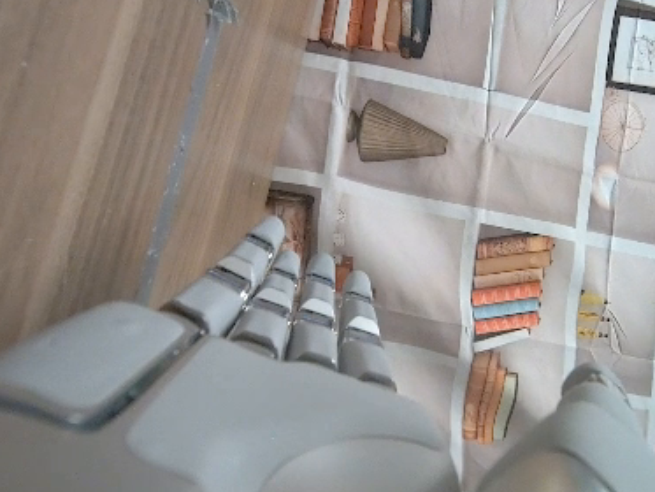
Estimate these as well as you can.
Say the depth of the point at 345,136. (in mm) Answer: 521 millimeters.
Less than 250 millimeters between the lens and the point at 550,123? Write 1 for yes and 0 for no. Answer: 0
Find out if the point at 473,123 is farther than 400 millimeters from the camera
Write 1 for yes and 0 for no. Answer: 1
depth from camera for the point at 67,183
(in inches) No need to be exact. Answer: 6 inches.
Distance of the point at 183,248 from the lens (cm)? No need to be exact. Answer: 28 centimeters.
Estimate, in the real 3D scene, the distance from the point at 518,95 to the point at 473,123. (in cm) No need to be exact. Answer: 7 centimeters.
